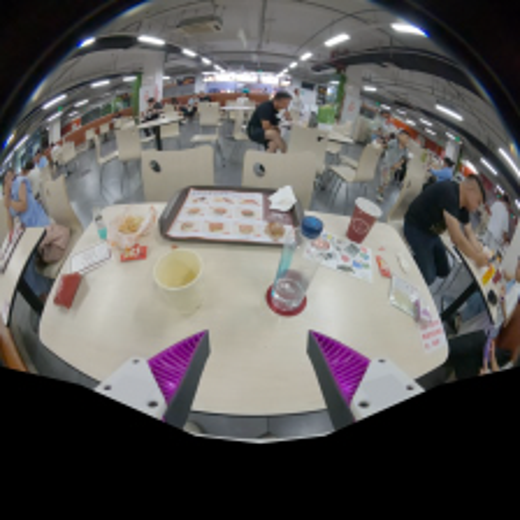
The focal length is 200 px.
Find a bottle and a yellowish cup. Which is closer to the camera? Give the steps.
Bottle: pixel (300, 261), depth ≈ 28.7 cm
Yellowish cup: pixel (177, 275), depth ≈ 38.3 cm
Depths: 28.7 < 38.3
Closer: bottle
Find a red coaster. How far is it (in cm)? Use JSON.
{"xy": [295, 312], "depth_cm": 41.1}
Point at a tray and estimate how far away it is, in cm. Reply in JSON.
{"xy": [295, 214], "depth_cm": 60.9}
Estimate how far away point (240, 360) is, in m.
0.33
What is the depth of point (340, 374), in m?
0.09
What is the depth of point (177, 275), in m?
0.38
